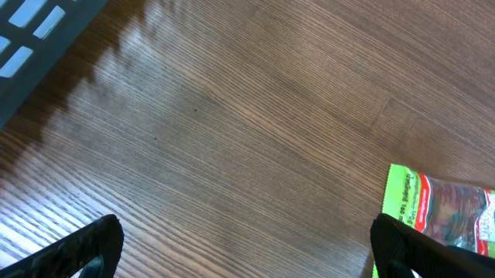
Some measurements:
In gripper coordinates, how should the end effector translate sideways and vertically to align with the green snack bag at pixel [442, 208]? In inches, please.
8.2 inches right, 4.4 inches down

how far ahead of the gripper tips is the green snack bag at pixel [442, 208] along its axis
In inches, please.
5.4 inches

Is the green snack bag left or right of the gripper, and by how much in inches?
8.2 inches right

